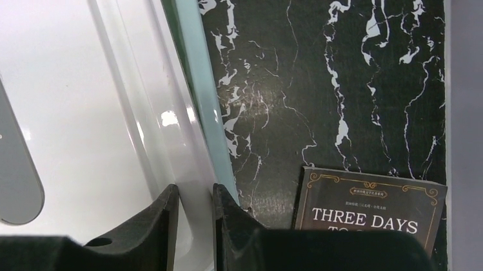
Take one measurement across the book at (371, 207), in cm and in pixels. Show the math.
True span ≈ 14.8 cm
Opposite edges: (298, 192), (439, 221)
Apparent span = √((439 − 298)² + (221 − 192)²) = 144 px
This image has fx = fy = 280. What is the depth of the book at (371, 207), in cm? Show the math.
Distance = focal length × true span ÷ apparent span = 280 × 14.8 ÷ 144 = 28.8 cm
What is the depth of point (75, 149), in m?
0.147
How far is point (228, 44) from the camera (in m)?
0.292
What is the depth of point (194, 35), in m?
0.145
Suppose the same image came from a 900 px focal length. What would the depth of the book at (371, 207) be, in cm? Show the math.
Distance = focal length × true span ÷ apparent span = 900 × 14.8 ÷ 144 = 92.5 cm
